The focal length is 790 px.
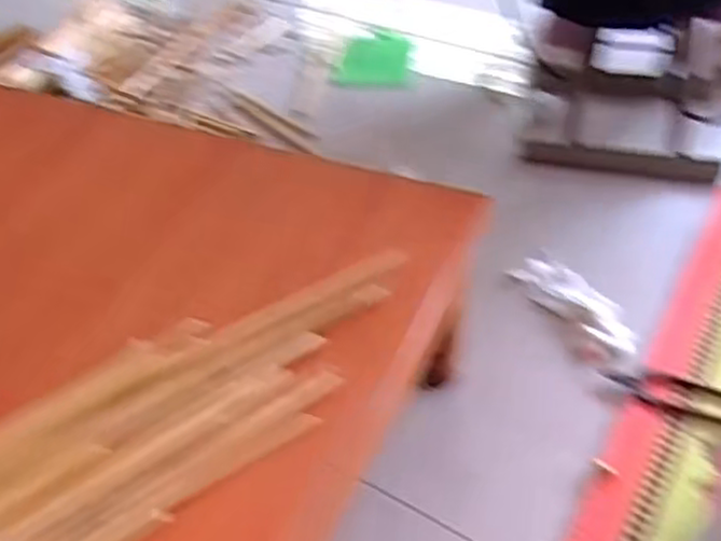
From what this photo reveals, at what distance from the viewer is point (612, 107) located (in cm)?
111.2

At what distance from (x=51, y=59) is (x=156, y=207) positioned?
73.3cm

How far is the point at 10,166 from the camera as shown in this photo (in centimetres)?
73.9

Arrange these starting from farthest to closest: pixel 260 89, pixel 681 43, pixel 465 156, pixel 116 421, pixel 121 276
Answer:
pixel 260 89, pixel 465 156, pixel 681 43, pixel 121 276, pixel 116 421

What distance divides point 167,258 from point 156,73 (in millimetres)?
783

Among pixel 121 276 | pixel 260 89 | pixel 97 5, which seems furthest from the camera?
pixel 97 5

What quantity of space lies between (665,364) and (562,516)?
0.206 meters

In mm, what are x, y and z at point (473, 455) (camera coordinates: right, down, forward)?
(114, 186, 799)

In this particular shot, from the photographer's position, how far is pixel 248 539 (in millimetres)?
496

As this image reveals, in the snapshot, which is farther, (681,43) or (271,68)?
(271,68)

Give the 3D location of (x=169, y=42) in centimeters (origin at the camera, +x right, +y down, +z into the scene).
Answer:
(-34.4, -41.2, 143.8)

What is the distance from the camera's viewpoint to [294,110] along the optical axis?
1.277 m

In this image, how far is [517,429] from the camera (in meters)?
0.809

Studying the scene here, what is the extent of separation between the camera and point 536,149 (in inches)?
45.32

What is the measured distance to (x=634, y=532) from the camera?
70.2 cm

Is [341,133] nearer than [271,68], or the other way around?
[341,133]

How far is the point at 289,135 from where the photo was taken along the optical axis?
1234 mm

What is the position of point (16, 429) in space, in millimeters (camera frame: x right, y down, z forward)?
(-219, 101, 509)

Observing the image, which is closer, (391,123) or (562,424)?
(562,424)

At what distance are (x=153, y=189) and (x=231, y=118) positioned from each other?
0.546 metres

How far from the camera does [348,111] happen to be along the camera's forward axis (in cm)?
125.6

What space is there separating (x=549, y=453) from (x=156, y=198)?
0.451m

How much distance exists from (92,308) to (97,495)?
20.3cm
